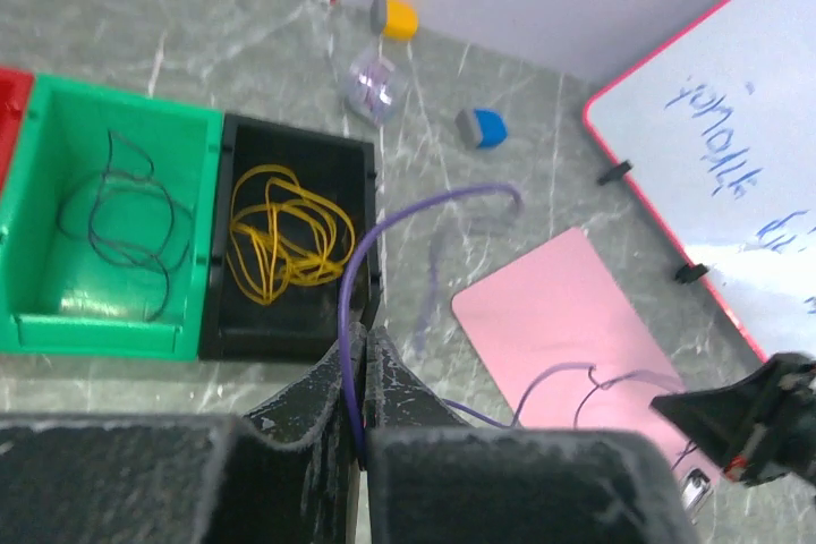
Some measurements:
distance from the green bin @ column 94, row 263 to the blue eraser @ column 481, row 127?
0.404 m

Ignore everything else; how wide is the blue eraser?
0.055 m

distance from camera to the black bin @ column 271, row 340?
0.354 m

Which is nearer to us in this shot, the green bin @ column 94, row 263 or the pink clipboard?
The green bin

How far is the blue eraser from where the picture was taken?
0.548 m

